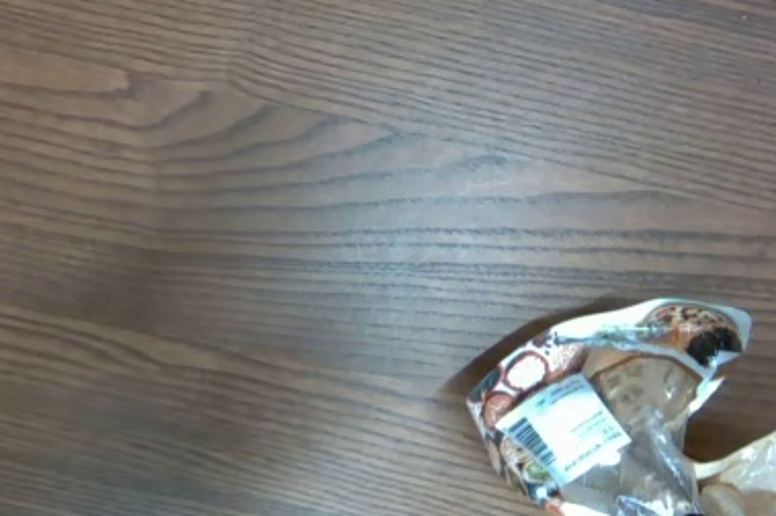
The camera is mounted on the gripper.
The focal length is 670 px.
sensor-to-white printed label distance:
31.1 centimeters
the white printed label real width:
4.0 centimeters
